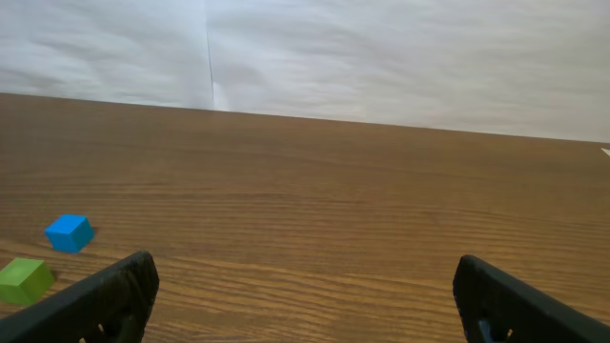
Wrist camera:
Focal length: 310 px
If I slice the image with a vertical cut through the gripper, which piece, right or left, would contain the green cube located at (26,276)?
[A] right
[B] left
B
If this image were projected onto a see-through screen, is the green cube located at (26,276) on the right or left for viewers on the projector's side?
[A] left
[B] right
A
